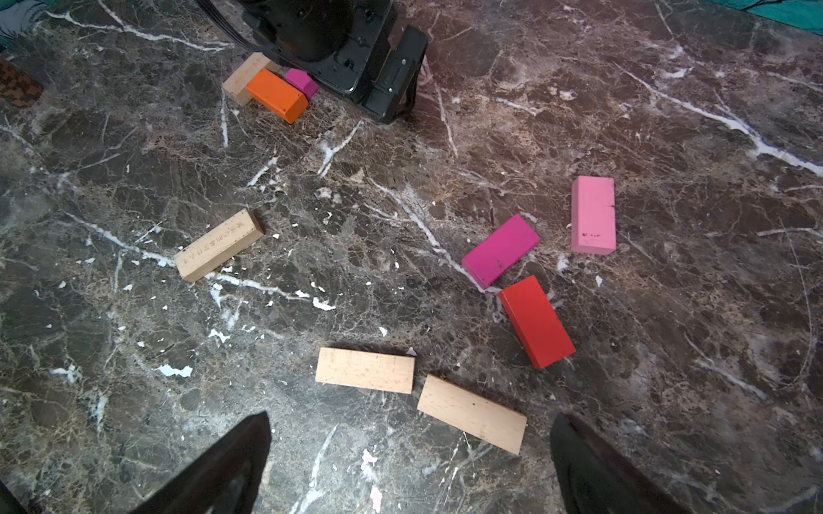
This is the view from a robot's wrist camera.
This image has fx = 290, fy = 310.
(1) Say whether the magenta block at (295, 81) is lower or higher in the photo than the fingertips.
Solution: higher
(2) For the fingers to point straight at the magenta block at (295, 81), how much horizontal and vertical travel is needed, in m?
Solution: 0.120 m to the left; 0.113 m up
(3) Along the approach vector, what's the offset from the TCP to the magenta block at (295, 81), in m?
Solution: 0.286 m
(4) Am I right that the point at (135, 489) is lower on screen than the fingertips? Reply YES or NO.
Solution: YES
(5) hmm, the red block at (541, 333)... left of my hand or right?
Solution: right
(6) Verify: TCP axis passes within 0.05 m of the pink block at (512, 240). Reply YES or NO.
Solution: NO
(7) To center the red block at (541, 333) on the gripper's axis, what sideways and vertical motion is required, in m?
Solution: 0.100 m to the right; 0.053 m down
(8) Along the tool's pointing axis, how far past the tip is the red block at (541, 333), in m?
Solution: 0.111 m
